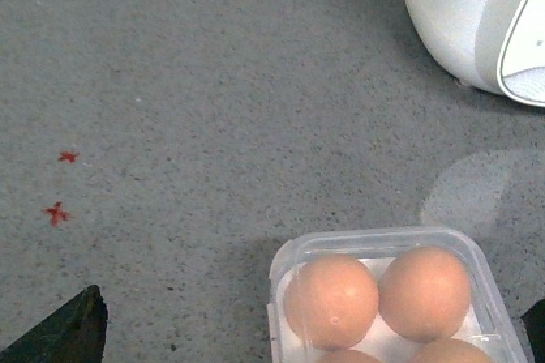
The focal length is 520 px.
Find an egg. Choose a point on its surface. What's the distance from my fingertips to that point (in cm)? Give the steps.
Where the fingertips would meet: at (315, 307), depth: about 10.2 cm
Egg: at (330, 303), depth: about 21.9 cm
Ahead = object depth - fingertip depth = 21.9 - 10.2 = 11.7 cm
Right of the fingertips: about 1.6 cm
Down from the fingertips: about 2.3 cm
Distance = sqrt(ahead^2 + right^2 + down^2) = sqrt(11.7^2 + 1.6^2 + 2.3^2) = 12.0 cm
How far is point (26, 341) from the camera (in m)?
0.080
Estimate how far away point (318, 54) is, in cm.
43.2
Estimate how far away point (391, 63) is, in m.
0.431
